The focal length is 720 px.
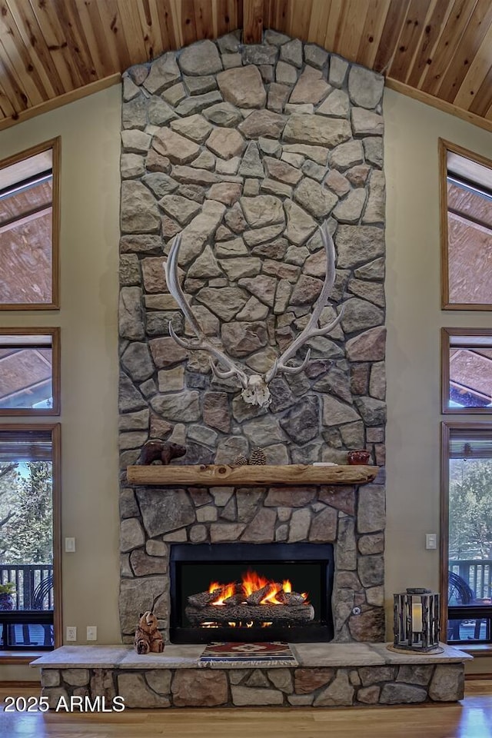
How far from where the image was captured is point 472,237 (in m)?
5.36

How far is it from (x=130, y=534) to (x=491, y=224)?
11.4 feet

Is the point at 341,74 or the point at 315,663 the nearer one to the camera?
the point at 315,663

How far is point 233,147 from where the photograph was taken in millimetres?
5234

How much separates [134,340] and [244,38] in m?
2.36

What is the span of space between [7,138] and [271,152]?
192 cm

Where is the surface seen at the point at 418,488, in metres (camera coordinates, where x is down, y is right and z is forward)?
(0.86, 1.24, 5.18)

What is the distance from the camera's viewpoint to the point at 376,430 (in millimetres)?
5121

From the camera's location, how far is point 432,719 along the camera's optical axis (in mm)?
4305

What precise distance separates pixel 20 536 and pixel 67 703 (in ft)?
4.00

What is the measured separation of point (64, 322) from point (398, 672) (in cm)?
324

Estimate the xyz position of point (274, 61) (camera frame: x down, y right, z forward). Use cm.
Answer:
(-227, 21, 533)

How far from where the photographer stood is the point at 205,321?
512cm

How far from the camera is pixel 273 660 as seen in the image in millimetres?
4496

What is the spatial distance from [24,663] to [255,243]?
3.35 metres

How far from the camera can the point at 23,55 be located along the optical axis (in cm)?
473

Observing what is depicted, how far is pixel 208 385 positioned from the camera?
5.07m

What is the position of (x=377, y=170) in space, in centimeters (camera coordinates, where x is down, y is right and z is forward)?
(-145, 96, 527)

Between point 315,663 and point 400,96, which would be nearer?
point 315,663

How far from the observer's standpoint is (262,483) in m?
4.86
